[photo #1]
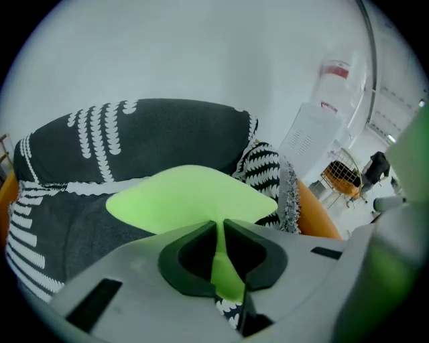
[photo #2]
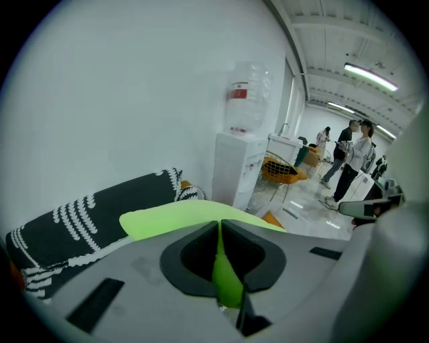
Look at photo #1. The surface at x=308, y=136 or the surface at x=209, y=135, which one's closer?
surface at x=209, y=135
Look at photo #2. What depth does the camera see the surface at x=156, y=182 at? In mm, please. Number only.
495
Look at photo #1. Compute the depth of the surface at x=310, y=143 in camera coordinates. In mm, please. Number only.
449
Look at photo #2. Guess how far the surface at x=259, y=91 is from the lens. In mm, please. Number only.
496
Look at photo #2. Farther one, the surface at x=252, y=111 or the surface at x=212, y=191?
surface at x=212, y=191
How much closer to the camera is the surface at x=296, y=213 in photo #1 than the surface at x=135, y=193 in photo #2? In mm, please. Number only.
194
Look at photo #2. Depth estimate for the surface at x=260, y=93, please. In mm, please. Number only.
505
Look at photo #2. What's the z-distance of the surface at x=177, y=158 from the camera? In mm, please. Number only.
595
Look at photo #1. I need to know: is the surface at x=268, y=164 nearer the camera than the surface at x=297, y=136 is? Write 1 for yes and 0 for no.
1
